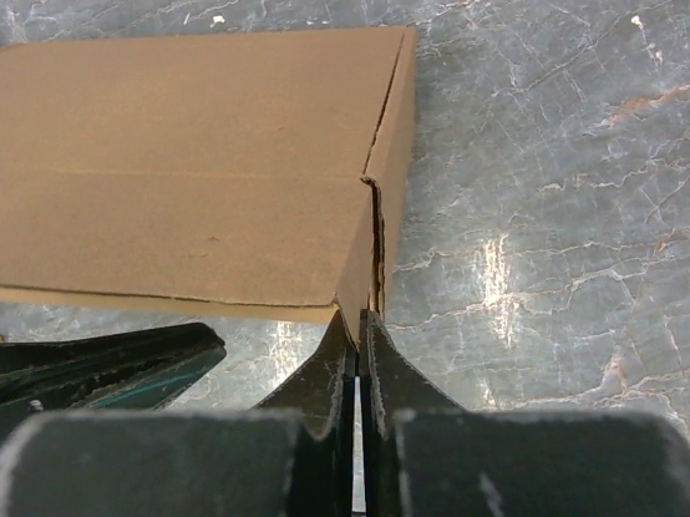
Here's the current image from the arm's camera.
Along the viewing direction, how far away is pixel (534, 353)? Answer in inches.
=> Maybe 12.4 inches.
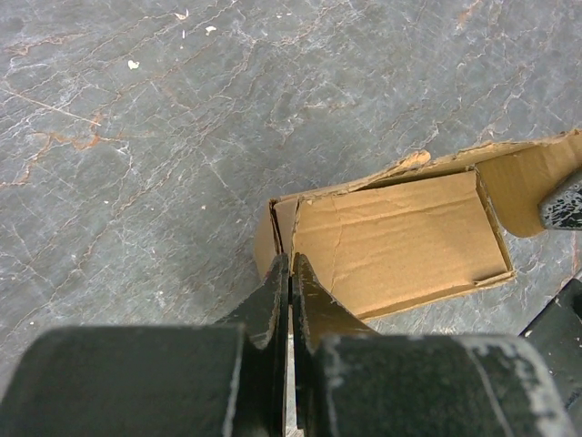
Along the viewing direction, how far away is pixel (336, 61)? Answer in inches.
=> Maybe 12.6 inches.
